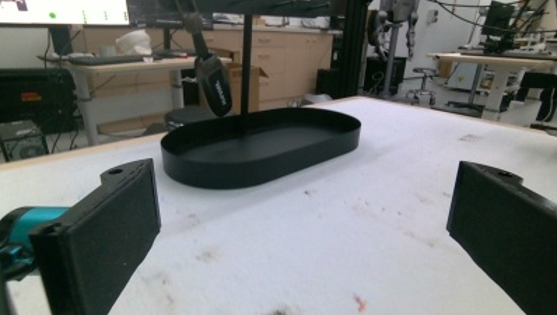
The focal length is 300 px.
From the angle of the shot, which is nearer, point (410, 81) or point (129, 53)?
point (129, 53)

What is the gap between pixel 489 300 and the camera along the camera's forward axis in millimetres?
192

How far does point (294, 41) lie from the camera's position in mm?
3163

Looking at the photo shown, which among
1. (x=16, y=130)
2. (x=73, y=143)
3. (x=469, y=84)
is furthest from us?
(x=469, y=84)

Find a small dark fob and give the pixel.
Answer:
(214, 83)

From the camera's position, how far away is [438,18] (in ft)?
12.87

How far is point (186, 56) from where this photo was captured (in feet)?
5.61

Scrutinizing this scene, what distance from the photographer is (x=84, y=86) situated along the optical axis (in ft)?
5.05

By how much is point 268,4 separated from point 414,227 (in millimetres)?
322

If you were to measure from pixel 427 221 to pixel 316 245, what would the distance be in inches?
4.30

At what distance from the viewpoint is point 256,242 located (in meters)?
0.23

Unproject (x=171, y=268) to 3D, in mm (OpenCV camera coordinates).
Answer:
(-73, 75, 204)

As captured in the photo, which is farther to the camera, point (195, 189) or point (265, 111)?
point (265, 111)

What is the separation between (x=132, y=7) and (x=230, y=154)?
160.6 cm

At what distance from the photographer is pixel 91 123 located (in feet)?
5.36

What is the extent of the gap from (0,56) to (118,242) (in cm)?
320.4

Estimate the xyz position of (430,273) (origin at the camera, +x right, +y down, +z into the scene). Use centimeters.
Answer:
(10.5, 8.0, 21.1)

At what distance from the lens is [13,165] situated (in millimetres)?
342
